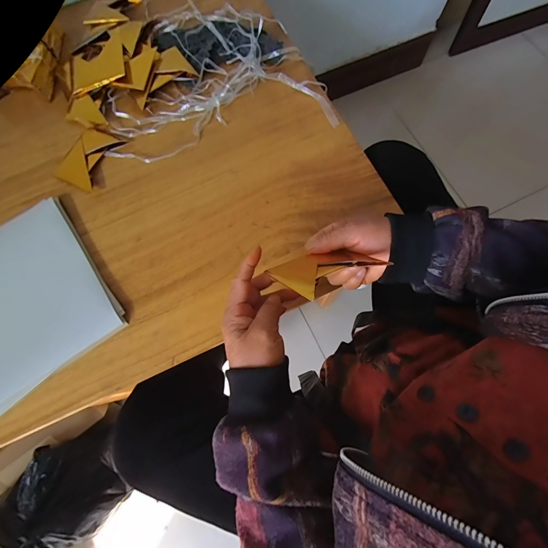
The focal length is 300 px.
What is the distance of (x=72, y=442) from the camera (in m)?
0.678

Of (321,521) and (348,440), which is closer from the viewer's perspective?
(321,521)

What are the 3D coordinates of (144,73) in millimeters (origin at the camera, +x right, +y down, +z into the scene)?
(-195, -302, 454)

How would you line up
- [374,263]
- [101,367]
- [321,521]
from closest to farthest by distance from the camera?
1. [321,521]
2. [374,263]
3. [101,367]

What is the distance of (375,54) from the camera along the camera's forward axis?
93.8cm

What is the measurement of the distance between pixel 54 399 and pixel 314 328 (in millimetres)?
590

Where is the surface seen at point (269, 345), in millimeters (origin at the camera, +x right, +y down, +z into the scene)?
(-4, 61, 260)

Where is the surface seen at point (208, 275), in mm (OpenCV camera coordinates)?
(-85, 2, 395)

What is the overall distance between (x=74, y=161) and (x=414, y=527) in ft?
1.788

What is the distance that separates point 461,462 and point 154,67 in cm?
59.6

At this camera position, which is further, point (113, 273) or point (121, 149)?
point (121, 149)

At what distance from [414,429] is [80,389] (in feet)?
1.195

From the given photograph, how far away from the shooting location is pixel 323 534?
0.760ft

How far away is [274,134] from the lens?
44.8 cm

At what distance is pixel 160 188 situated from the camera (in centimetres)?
42.7

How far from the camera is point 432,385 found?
0.780ft

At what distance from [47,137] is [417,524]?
0.617 m

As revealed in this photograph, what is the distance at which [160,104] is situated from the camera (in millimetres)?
468

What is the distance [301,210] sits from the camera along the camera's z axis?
0.413 metres

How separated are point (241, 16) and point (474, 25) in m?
0.988

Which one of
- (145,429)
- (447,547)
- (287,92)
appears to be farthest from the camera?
(287,92)

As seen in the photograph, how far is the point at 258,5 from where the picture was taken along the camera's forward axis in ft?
1.733

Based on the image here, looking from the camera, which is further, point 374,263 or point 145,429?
point 145,429
